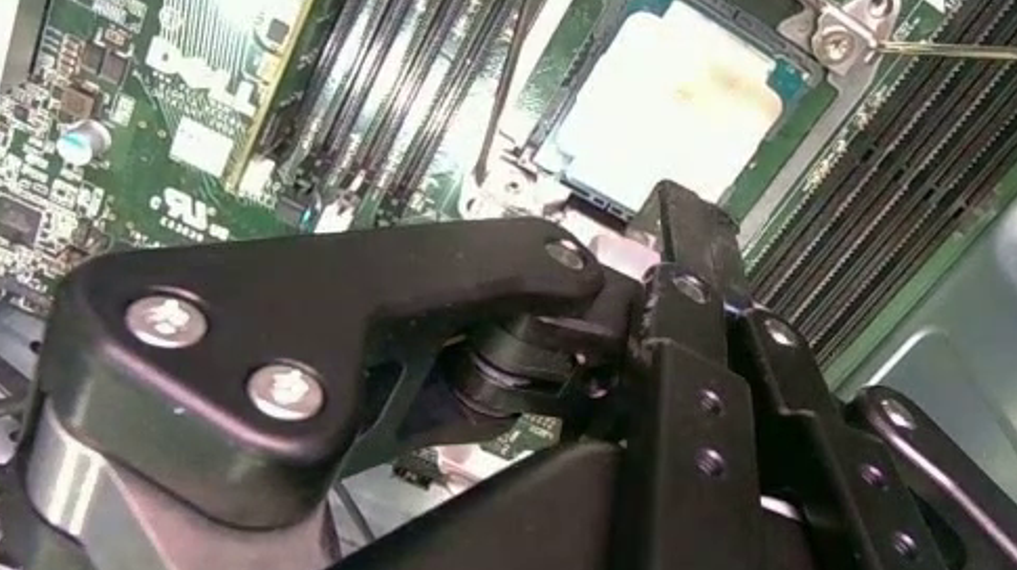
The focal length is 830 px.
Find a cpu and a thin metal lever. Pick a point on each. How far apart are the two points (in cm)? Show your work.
Cpu: pixel (669, 95), depth: about 19.4 cm
Thin metal lever: pixel (1015, 55), depth: about 19.3 cm
Difference across the image: about 8.2 cm
Depth difference = 19.4 - 19.3 = 0.1 cm
Distance = sqrt(difference across the image^2 + depth difference^2) = sqrt(8.2^2 + 0.1^2) = 8.2 cm
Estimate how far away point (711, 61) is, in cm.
19.1
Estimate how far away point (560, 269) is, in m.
0.111
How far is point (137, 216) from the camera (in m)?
0.218
